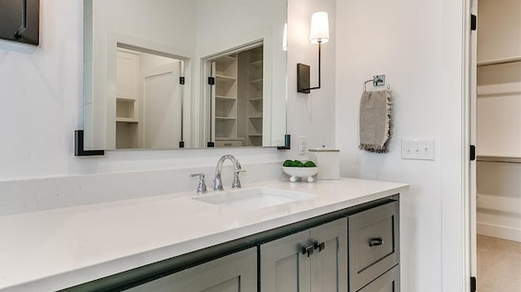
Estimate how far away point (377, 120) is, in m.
1.997
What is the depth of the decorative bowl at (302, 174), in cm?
175.7
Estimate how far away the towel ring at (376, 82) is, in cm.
206.1
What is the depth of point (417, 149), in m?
1.869
